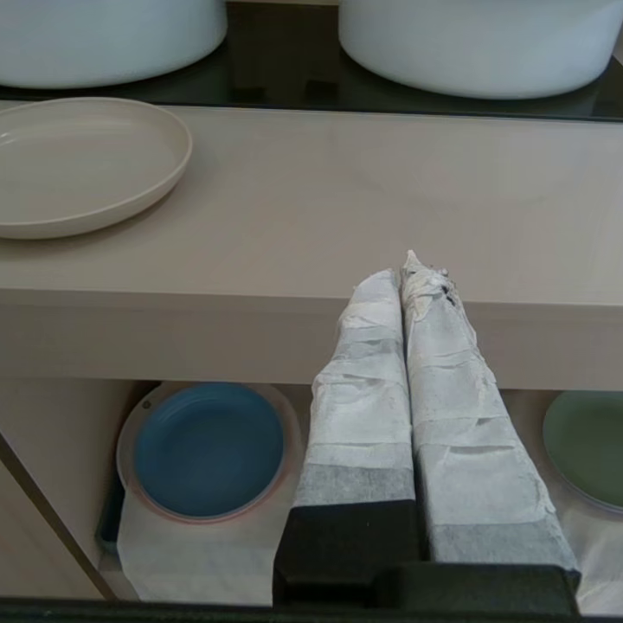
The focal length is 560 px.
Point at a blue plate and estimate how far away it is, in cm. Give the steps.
Position in the image: (208, 455)
Edge pixels: (134, 451), (283, 451)
Size in pixels = 283 - 134 = 149 px
True size: about 18.7 cm
Distance = focal length * true size / size in pixels = 560 * 18.7 / 149 = 70.3 cm
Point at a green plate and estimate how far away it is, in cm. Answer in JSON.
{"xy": [619, 442], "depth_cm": 72.7}
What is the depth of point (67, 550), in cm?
59.3
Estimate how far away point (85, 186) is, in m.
0.423
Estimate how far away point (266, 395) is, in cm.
76.8
